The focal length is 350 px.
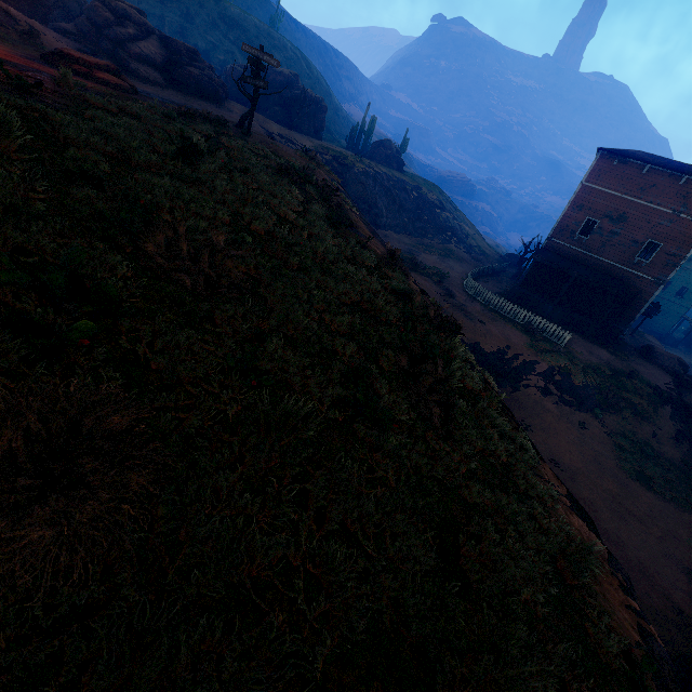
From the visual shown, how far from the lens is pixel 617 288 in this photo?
2327 centimetres

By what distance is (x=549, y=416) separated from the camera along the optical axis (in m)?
17.5

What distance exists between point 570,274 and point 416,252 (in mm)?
12993

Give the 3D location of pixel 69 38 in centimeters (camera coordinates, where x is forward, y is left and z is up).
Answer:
(2109, 1684, 1875)

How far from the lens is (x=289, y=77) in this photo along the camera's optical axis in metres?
38.5

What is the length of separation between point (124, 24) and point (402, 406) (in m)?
32.3

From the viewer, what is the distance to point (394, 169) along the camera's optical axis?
148 ft

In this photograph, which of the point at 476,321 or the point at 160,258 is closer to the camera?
the point at 160,258

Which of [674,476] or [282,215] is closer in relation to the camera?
[282,215]

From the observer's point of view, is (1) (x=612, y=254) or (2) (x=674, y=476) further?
(1) (x=612, y=254)

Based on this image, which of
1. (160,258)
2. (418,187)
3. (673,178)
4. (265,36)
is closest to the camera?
(160,258)

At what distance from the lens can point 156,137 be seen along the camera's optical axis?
7852 mm

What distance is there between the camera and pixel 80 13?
26.2 metres

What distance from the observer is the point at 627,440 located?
18.2 metres

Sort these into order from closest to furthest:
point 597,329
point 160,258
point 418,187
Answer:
point 160,258, point 597,329, point 418,187

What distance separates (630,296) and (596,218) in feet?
19.8

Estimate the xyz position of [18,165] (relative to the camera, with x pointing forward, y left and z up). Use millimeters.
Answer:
(3896, 3683, 2027)

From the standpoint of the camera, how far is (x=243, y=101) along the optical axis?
39.3 metres

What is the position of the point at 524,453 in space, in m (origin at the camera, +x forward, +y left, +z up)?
(5.95, -3.08, -1.85)

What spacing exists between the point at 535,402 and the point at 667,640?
10038mm

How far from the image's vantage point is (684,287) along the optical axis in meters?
43.5

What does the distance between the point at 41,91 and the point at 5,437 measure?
9082 millimetres

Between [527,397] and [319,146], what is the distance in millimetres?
30417
